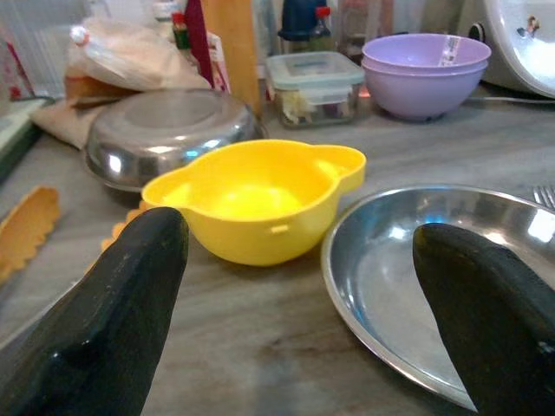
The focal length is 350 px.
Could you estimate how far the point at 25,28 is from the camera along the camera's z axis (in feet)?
1.79

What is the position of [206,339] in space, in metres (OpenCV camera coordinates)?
(-0.038, 0.070, 0.183)

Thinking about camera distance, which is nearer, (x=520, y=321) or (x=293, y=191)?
(x=520, y=321)

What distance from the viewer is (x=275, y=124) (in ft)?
1.37

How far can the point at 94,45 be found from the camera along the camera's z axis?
33.9 cm

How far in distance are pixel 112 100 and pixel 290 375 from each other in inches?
13.39

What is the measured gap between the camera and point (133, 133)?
0.29 meters

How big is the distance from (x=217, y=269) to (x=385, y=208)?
11.4cm

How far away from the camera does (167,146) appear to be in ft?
0.91

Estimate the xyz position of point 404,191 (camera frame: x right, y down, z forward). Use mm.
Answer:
(80, -9, 225)

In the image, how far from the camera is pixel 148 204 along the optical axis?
202 millimetres

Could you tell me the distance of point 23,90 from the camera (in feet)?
1.80

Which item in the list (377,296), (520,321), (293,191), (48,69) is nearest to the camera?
(520,321)

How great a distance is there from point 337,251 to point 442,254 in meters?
0.12

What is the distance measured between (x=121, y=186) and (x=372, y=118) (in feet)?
0.94

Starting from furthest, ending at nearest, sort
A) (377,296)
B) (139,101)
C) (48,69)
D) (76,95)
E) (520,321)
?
1. (48,69)
2. (76,95)
3. (139,101)
4. (377,296)
5. (520,321)

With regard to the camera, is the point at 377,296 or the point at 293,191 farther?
the point at 293,191

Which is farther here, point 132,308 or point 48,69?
point 48,69

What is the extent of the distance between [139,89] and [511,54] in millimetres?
428

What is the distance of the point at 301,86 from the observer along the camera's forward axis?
1.267ft

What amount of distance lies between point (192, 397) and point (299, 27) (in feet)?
1.75

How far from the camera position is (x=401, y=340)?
0.17m

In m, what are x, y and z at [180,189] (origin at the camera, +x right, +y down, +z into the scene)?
(-0.065, -0.011, 0.230)
